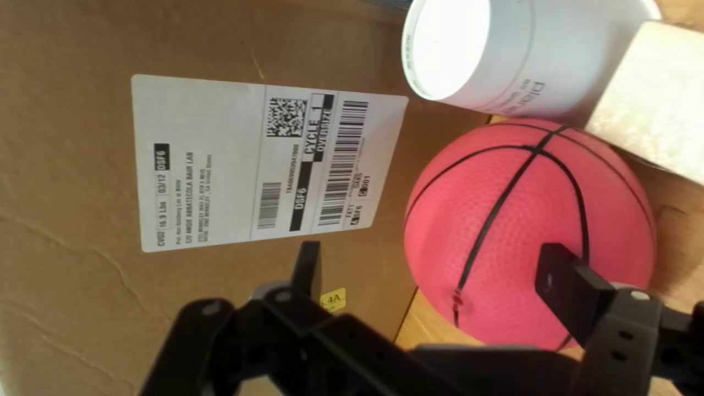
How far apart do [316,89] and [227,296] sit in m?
0.154

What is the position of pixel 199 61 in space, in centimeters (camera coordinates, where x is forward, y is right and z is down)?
(18.9, -7.2, -6.5)

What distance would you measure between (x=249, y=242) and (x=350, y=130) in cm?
9.6

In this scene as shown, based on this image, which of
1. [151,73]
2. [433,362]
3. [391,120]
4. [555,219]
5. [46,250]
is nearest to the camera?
[433,362]

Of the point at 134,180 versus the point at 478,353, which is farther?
the point at 134,180

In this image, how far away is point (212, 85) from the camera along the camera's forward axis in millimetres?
197

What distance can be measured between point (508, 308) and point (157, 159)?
0.181 meters

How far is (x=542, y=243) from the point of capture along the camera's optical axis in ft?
0.516

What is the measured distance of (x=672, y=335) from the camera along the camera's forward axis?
4.36 inches

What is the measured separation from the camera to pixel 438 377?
7.6 cm

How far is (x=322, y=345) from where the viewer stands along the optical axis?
0.090 m

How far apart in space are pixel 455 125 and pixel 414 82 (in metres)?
0.086

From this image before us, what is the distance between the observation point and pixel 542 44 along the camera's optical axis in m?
0.179

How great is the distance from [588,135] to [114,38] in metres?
0.213

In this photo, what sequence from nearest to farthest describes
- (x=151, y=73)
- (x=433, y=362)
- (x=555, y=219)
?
(x=433, y=362)
(x=555, y=219)
(x=151, y=73)

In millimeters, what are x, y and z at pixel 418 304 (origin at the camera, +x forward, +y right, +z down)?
(391, 63, 102)

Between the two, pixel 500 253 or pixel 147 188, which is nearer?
pixel 500 253

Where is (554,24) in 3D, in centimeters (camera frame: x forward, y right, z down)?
(18.0, 8.9, -7.8)

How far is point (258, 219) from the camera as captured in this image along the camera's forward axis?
252 mm

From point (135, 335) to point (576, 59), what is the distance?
0.297 metres

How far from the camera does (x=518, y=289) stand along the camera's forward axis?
169 millimetres

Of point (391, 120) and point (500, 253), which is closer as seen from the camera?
point (500, 253)

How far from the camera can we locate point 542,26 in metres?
0.178
